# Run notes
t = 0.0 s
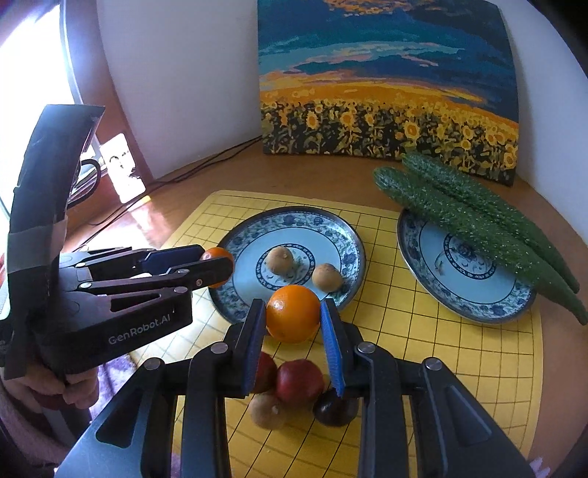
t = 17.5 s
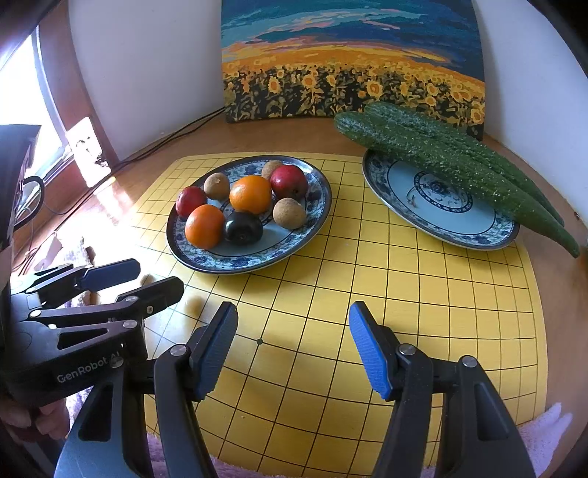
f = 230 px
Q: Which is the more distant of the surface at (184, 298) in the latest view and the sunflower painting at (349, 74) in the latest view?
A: sunflower painting at (349, 74) in the latest view
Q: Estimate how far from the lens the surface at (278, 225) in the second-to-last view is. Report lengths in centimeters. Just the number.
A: 25.0
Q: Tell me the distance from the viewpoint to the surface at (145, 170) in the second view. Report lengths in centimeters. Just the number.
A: 32.0
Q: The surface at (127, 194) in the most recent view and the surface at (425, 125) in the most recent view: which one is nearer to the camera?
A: surface at (425, 125) in the most recent view
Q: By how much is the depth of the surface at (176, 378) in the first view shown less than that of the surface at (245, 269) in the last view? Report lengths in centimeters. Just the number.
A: 7.9
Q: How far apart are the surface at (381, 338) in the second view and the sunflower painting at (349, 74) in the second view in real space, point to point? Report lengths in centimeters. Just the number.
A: 38.4
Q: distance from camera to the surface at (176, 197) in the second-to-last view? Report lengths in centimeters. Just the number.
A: 37.3
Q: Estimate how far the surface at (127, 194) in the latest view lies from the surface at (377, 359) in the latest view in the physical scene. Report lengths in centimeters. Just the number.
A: 37.8
